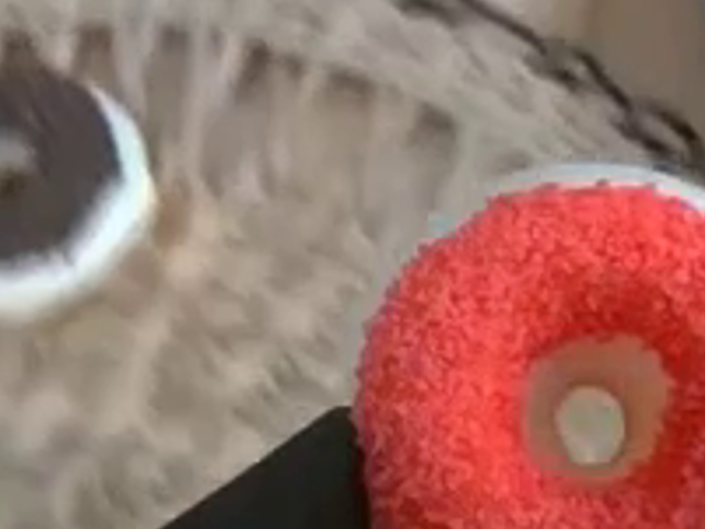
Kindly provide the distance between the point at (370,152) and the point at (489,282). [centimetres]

about 14.1 cm

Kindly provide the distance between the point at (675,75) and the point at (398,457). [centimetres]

about 16.7 cm

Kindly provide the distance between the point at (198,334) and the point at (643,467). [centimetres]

about 14.2 cm

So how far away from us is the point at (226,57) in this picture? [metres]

about 0.244 m

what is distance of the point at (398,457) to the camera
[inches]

about 3.7 in

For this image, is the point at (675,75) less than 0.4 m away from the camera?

yep

